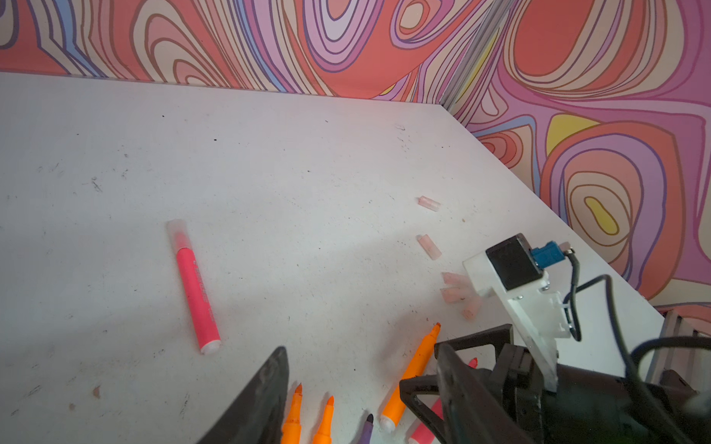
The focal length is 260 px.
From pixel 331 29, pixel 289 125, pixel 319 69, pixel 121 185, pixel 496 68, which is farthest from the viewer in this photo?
pixel 496 68

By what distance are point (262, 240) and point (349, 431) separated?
198 mm

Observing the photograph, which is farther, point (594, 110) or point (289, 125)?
point (594, 110)

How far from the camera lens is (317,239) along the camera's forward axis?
334mm

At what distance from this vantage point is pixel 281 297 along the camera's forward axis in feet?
0.891

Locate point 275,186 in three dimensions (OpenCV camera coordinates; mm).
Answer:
(-113, -47, 365)

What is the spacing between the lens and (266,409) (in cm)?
7.5

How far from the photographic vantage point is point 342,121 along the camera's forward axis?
1.779 ft

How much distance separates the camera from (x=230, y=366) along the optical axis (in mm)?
222

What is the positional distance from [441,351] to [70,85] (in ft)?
1.765

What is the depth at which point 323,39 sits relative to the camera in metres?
0.530

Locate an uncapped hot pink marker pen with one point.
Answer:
[424, 431]

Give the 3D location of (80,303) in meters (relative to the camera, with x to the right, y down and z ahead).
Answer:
(-0.223, 0.061, 0.215)

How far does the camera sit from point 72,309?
0.694 feet

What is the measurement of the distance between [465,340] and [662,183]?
1.916 ft

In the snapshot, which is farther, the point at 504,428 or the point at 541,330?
the point at 541,330

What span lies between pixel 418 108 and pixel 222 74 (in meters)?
0.493

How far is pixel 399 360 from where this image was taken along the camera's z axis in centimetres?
27.1
